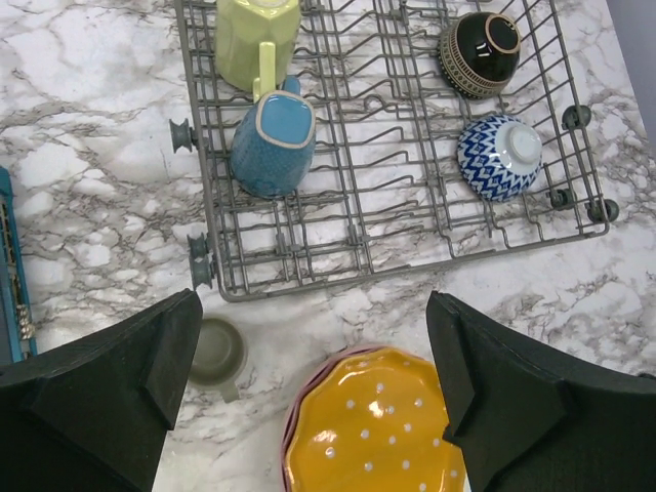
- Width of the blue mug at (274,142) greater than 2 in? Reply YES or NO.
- YES
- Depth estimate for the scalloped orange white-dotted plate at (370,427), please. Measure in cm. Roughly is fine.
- 39 cm
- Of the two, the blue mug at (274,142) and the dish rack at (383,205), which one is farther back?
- the dish rack
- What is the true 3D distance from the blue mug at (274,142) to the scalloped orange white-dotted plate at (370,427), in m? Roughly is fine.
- 0.28 m
